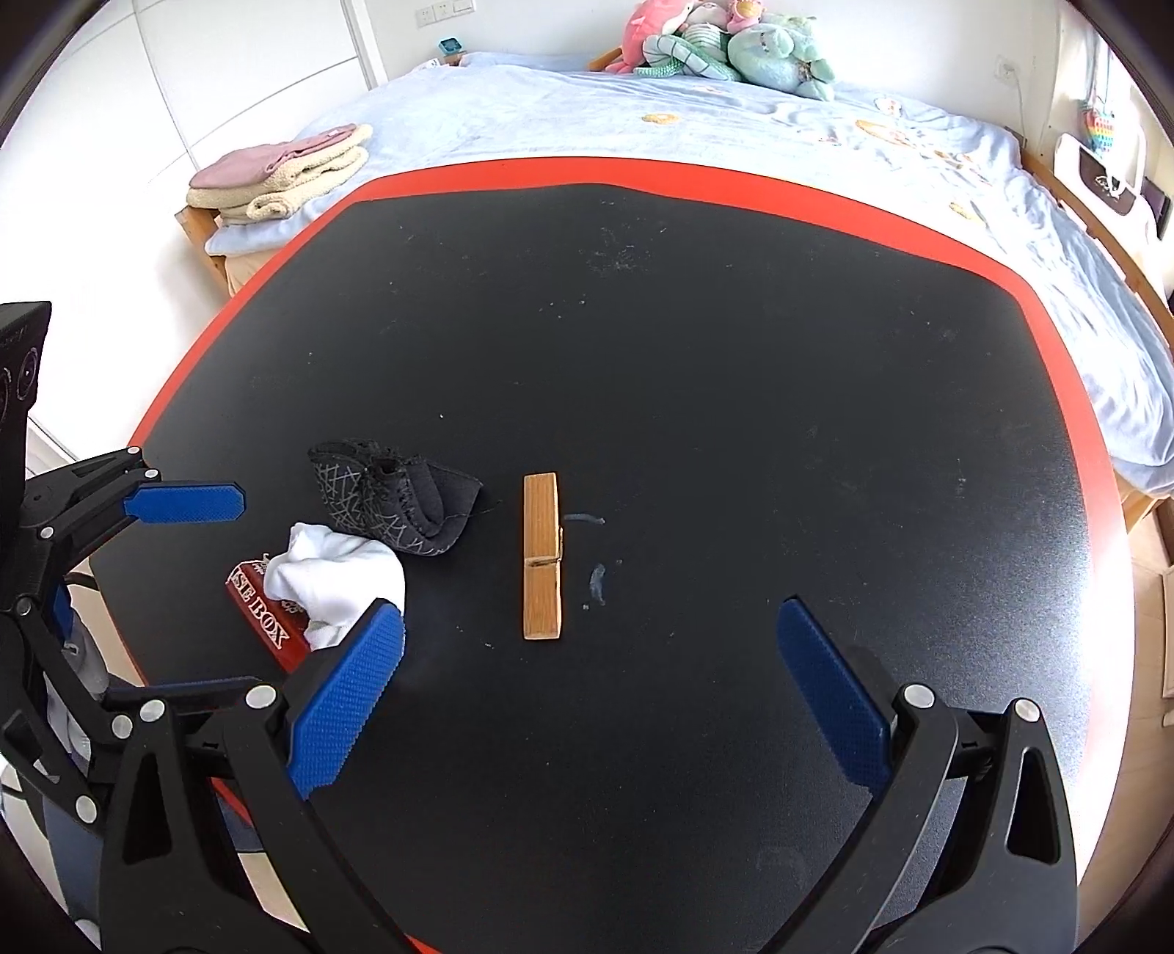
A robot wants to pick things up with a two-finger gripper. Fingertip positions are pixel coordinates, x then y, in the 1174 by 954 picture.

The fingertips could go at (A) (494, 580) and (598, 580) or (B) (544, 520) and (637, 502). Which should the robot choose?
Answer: A

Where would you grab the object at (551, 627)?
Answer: [[498, 559], [594, 556]]

